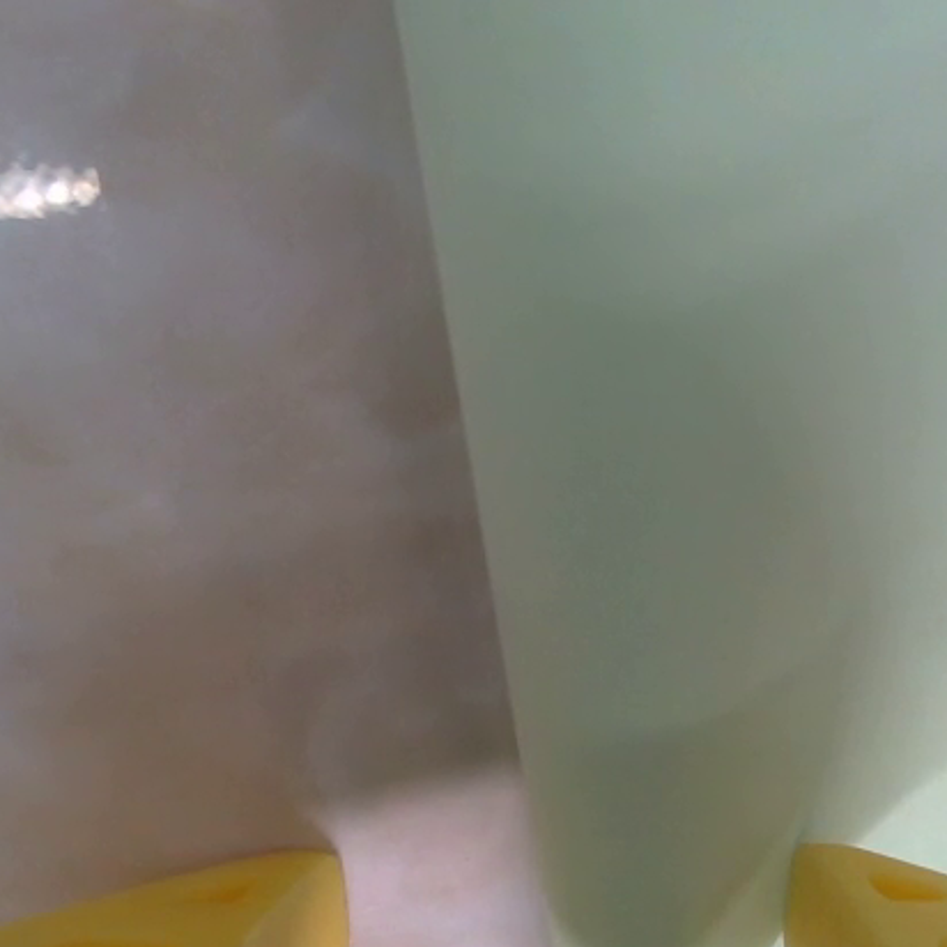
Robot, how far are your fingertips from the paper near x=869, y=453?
The paper near x=869, y=453 is 5.3 cm away.
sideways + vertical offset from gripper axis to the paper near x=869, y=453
It's 2.8 cm to the right and 4.3 cm up.
